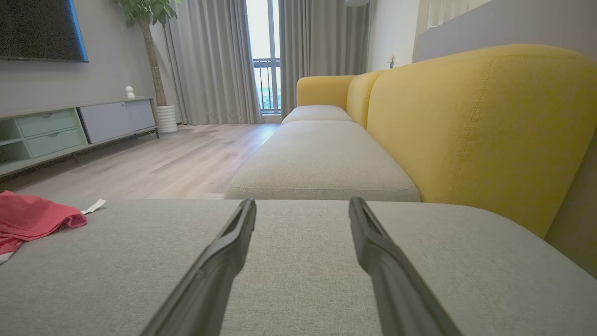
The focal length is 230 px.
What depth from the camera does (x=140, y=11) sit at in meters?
2.559

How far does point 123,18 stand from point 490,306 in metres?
3.916

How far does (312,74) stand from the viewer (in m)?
3.384

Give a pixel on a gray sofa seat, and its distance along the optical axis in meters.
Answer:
[298, 261], 0.292 meters

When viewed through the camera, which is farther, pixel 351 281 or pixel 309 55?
pixel 309 55

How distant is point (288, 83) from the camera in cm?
346.7

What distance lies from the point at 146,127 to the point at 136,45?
1.160 metres

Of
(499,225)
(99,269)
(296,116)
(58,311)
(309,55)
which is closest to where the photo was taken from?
(58,311)

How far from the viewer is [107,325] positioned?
0.217 m

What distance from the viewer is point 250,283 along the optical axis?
260mm

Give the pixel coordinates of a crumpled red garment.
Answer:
(33, 217)

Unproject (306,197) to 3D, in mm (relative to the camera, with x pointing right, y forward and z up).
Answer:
(19, 616, -29)

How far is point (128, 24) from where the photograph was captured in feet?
8.691

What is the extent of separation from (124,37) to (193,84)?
104.2cm

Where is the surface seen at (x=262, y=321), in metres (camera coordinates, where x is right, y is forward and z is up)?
(-0.035, 0.220, -0.130)

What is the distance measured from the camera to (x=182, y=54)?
11.254 ft

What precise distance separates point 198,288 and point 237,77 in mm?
3929

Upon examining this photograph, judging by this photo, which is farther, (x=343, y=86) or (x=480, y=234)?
(x=343, y=86)

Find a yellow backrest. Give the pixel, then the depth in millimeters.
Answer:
(476, 125), 486 millimeters

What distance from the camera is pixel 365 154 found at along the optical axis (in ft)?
2.655

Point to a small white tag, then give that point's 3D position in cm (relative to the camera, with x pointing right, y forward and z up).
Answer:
[94, 206], at (-41.6, 45.6, -4.1)
